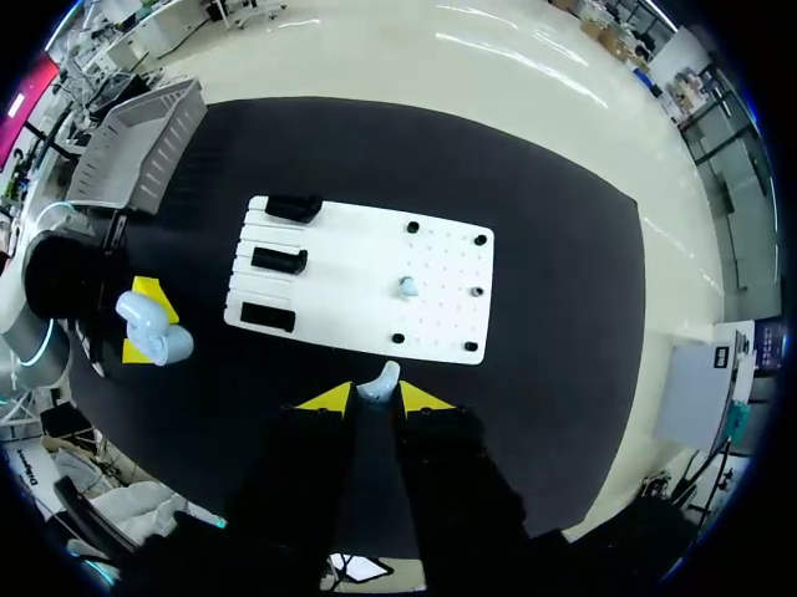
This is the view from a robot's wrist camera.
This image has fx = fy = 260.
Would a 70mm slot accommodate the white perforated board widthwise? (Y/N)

N

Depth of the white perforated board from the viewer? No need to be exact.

273mm

